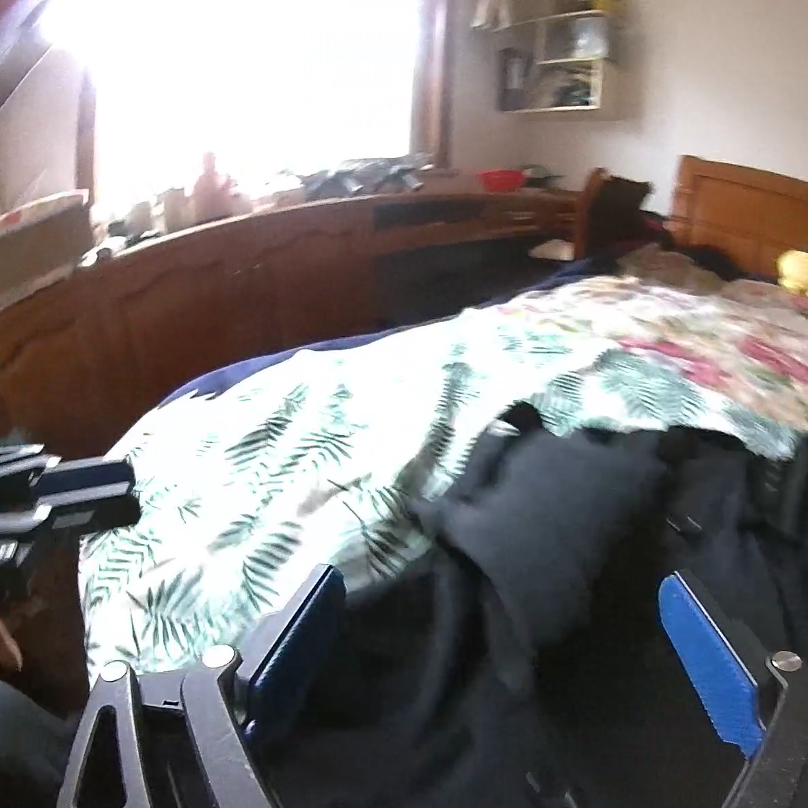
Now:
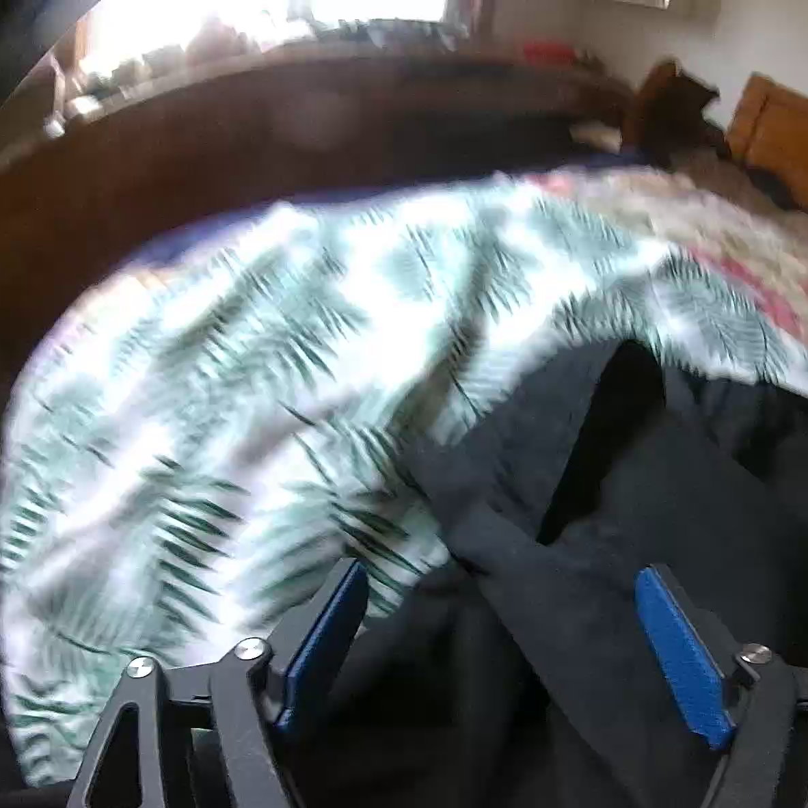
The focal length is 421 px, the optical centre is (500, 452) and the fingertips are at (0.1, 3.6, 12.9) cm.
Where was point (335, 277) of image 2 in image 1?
[347, 398]
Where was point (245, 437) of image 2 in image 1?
[303, 498]
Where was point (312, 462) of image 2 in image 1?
[349, 509]
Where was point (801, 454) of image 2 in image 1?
[706, 468]
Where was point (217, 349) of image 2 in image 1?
[270, 447]
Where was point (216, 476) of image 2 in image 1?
[284, 520]
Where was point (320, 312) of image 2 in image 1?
[340, 421]
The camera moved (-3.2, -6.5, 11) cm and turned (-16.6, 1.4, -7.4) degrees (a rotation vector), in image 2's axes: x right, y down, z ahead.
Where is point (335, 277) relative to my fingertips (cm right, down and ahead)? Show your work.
Same point in image 1: (347, 398)
Lens distortion: too large to triangulate
Estimated depth: about 28.4 cm
Right of the camera: about -12.6 cm
Down from the camera: about -13.4 cm
Offset = (right, down, depth) - fingertips = (-12.6, -13.4, 28.4) - (0.1, 3.6, 12.9) = (-12.7, -17.0, 15.5) cm
Is that point where the fingertips would close? no
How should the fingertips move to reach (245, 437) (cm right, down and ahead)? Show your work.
Same point in image 1: (303, 498)
Lens distortion: large, but it mostly cancels out here
With the camera's turn undone = (303, 498) rotated by (16.6, -1.4, 7.4) degrees = (290, 348)
Parallax in y = 348 - 437 = -89 px
Pixels from centre = 348 - 452 = -104 px
Depth = (focal length * move down - pixels from centre * move ahead) / parallax = (421 * (-6.5) - (-104) * 11) / (-89) = (-2736.5 - (-1144)) / (-89) = -1592.5 / (-89) = 17.9 cm
Right of the camera: about -12.5 cm
Down from the camera: about -0.7 cm
Offset = (right, down, depth) - fingertips = (-12.5, -0.7, 17.9) - (0.1, 3.6, 12.9) = (-12.6, -4.3, 5.0) cm
Is that point where the fingertips would close? no
